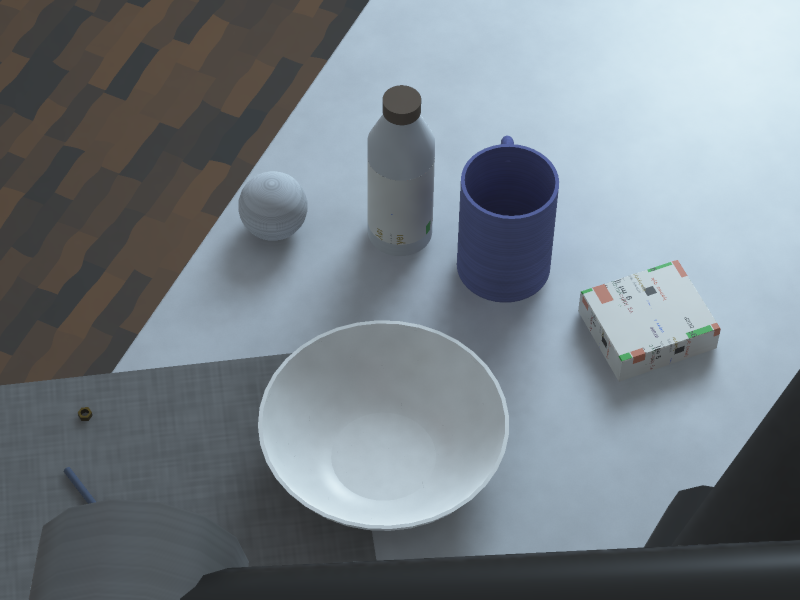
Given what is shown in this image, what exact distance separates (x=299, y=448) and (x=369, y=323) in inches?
4.38

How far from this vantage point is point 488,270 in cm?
170.2

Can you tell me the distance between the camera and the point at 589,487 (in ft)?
5.331

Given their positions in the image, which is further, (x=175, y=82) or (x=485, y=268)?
(x=175, y=82)

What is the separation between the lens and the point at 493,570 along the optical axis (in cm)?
90.2

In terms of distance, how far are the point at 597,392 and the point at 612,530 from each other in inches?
4.94

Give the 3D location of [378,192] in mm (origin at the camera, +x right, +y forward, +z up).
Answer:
(-17, 1705, 86)

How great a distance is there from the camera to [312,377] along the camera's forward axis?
1.647 meters

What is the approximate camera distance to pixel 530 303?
1.731 meters

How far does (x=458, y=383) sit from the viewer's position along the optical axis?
1646 millimetres

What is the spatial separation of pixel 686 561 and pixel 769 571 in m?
0.035

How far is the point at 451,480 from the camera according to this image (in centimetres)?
161.4

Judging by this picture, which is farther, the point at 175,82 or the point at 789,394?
the point at 175,82

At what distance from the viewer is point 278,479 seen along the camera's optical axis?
61.57 inches

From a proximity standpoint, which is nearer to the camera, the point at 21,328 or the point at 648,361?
the point at 648,361

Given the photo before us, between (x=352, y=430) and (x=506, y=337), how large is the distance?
0.153 metres

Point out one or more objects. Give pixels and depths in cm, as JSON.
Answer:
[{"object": "ball", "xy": [272, 206], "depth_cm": 172.5}, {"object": "bowl", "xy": [383, 425], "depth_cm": 165.1}]

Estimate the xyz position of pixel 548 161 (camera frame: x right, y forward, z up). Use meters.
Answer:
(0.117, 1.682, 0.109)
